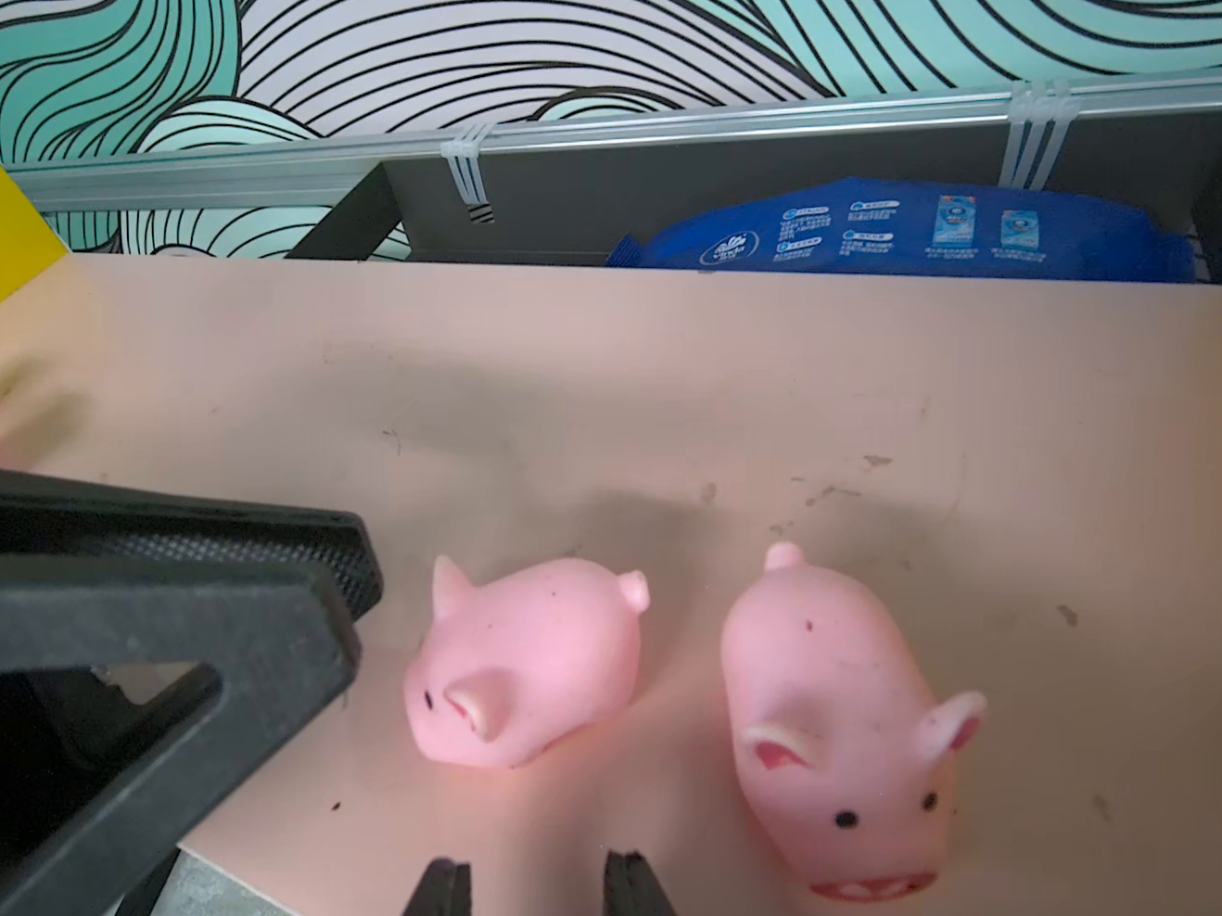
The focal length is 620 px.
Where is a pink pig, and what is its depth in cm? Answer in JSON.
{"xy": [845, 736], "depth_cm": 8.6}
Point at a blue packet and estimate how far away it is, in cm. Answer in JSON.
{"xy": [857, 226], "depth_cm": 26.2}
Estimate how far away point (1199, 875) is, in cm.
8.8
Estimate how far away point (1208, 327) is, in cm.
14.5
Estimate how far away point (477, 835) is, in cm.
11.1
